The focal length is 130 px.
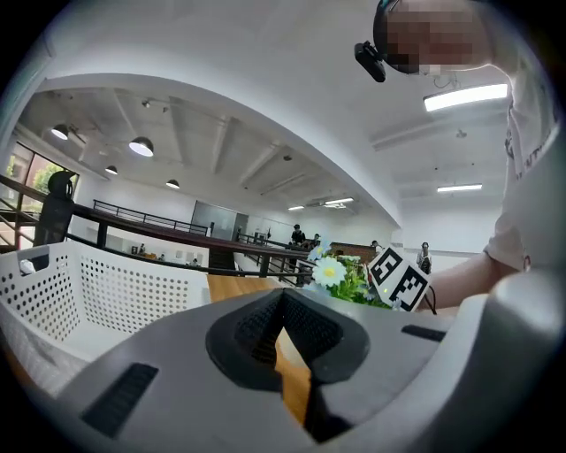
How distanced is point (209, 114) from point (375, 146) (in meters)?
4.180

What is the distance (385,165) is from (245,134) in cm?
393.6

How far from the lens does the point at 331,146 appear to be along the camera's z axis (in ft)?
5.252

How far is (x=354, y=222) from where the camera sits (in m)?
5.204

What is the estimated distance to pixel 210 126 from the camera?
307.5 centimetres

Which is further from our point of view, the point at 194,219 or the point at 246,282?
the point at 194,219

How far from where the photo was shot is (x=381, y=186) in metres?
2.635

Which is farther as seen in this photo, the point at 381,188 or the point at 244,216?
the point at 244,216

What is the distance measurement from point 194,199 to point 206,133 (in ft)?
11.229

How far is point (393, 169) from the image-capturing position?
9.575 ft

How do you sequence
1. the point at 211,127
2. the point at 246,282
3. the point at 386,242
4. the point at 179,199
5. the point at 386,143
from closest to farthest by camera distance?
1. the point at 246,282
2. the point at 386,143
3. the point at 211,127
4. the point at 386,242
5. the point at 179,199

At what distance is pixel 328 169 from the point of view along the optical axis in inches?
68.79

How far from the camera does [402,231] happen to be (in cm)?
373.9

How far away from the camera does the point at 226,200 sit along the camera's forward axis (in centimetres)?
629.0

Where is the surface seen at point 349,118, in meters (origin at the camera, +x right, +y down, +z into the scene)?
(1.281, -2.023, 1.977)

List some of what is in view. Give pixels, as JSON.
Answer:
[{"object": "flowers", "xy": [340, 274]}, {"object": "basket", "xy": [105, 284]}]

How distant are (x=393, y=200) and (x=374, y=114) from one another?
2.502 meters

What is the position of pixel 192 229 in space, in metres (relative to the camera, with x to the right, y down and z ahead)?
(-4.249, 0.258, 5.590)
